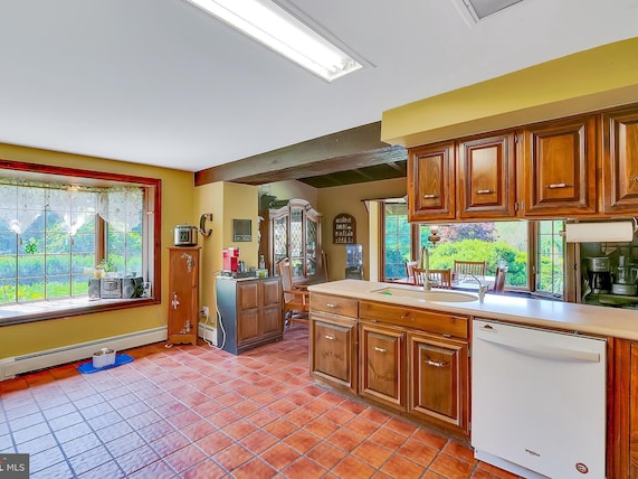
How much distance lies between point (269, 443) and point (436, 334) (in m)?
1.33

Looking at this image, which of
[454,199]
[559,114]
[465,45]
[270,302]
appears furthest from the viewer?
[270,302]

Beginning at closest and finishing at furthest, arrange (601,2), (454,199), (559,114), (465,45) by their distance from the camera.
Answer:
(601,2) < (465,45) < (559,114) < (454,199)

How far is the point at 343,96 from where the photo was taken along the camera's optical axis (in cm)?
212

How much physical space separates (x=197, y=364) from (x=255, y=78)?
2.93m

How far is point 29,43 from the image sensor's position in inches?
58.3

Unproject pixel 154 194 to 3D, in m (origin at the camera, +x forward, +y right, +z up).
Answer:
(4.06, -2.11, 0.58)

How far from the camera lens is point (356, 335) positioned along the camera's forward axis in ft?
8.64

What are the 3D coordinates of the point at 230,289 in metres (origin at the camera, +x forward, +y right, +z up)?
(3.78, -1.05, -0.59)

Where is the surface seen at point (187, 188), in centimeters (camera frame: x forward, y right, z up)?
(441, -184, 70)

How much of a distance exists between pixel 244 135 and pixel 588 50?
240cm

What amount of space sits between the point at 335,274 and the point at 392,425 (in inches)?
164

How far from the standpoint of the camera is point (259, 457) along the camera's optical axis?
1.98 m

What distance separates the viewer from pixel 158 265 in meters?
4.07

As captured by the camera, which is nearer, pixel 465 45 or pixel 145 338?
pixel 465 45

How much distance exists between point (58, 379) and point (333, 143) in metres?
3.44

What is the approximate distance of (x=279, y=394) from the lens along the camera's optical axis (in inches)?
110

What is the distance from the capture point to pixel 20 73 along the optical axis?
5.77 ft

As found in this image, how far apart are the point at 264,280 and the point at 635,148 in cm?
343

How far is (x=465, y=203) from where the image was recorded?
229 centimetres

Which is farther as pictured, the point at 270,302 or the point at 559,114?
the point at 270,302

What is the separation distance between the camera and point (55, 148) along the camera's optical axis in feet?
10.5

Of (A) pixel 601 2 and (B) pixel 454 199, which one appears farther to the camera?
(B) pixel 454 199
